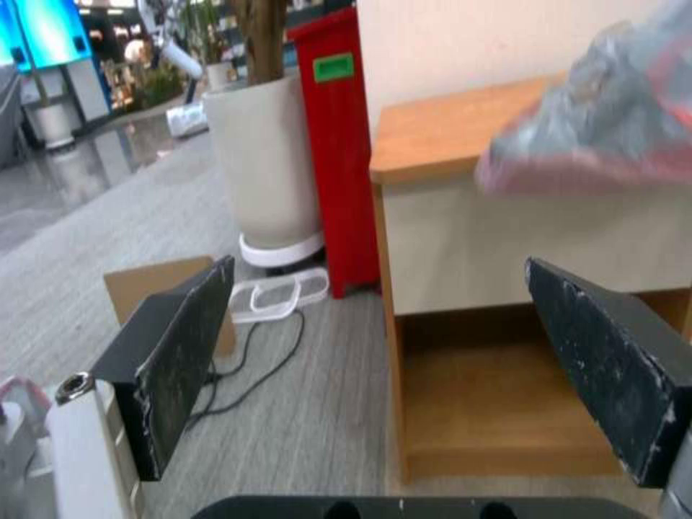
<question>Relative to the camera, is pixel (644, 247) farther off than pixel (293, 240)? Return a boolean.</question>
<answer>False</answer>
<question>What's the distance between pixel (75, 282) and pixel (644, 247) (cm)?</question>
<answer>190.1 cm or so.</answer>
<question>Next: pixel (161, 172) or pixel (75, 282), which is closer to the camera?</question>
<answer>Pixel (75, 282) is the nearer one.</answer>
